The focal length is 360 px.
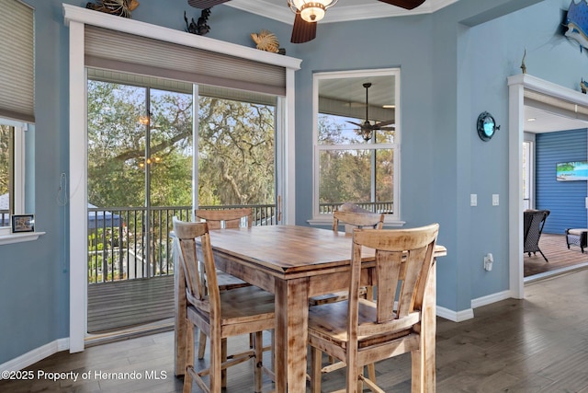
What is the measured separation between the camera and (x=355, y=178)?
4027 millimetres

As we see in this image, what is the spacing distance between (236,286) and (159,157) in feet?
10.2

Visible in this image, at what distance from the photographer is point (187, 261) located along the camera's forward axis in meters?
1.81

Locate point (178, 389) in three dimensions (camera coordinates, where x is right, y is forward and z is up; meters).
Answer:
(-0.70, 2.17, -1.17)

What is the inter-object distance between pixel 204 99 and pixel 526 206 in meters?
10.0

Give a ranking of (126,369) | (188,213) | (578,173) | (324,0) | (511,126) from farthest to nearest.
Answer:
(578,173) → (188,213) → (511,126) → (126,369) → (324,0)

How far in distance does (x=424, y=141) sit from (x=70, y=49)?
320 cm

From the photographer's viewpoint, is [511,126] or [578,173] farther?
[578,173]

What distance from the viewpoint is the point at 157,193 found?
4879mm

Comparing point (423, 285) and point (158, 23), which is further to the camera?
point (158, 23)

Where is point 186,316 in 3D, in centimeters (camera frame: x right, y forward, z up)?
(-60, 202, -67)

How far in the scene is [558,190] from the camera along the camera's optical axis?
9.86 m

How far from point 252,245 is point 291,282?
1.90 ft

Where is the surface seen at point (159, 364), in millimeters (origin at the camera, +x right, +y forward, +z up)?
(-950, 2523, -1180)

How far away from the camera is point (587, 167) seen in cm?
919

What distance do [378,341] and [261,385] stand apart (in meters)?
0.97

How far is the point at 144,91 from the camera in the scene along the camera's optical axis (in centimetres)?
461

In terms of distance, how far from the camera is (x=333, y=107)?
4.03m

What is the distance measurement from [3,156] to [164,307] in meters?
2.06

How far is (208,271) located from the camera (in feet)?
5.40

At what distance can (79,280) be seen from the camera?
8.95ft

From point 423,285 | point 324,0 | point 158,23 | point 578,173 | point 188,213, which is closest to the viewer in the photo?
point 423,285
